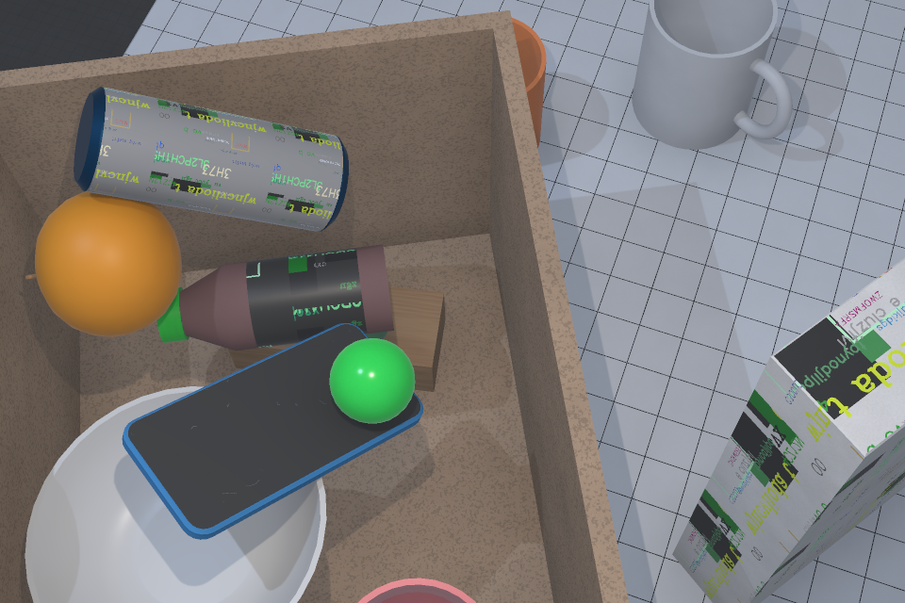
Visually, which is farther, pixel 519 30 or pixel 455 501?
pixel 519 30

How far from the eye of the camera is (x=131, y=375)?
0.82 metres

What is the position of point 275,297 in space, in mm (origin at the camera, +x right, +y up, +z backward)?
(-96, 2, -689)

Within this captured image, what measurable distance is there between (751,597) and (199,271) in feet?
1.36

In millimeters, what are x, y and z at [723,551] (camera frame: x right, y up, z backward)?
(147, -135, -687)

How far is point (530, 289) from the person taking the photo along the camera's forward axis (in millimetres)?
658

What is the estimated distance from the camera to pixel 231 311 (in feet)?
2.26

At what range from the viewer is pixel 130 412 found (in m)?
0.66

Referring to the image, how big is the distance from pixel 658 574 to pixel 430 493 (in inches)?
5.75

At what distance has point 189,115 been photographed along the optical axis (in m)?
0.64

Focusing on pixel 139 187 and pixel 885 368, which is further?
pixel 139 187

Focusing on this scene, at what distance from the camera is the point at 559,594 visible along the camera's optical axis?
71.2 cm

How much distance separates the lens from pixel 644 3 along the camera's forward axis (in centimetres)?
96.0

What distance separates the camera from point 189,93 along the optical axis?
68.8cm

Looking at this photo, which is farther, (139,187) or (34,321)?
(34,321)

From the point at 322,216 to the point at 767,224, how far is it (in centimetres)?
34.7

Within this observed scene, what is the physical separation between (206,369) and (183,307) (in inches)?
5.28
